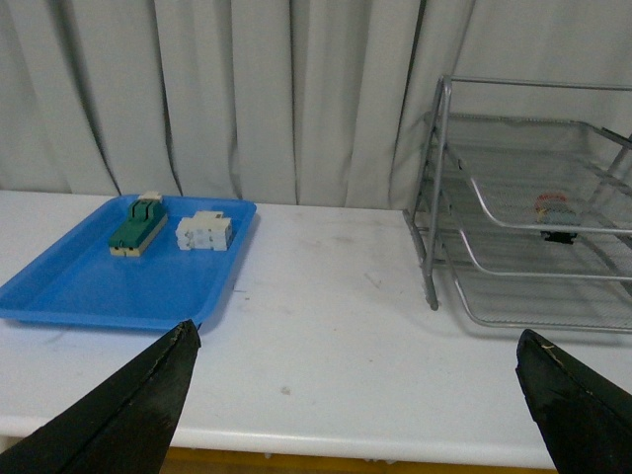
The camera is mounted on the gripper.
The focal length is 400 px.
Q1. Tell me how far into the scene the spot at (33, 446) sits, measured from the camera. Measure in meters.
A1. 0.06 meters from the camera.

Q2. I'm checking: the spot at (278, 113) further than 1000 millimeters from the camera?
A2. nope

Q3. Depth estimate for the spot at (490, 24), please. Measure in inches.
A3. It's 22 inches away.

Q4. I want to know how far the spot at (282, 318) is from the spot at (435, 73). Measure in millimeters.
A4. Around 434 millimeters, point to point.

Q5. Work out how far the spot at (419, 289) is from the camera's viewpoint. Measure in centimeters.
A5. Estimated at 55 centimeters.

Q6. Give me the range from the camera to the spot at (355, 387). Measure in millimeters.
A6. It's about 403 millimeters away.

